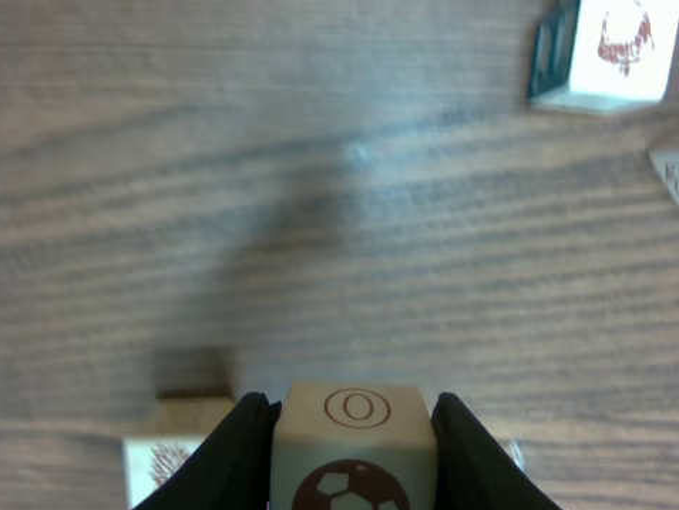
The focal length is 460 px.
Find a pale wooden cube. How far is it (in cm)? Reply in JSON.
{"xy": [355, 463], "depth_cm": 7.7}
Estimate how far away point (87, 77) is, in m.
0.161
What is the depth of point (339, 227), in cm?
17.2
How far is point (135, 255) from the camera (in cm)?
17.0
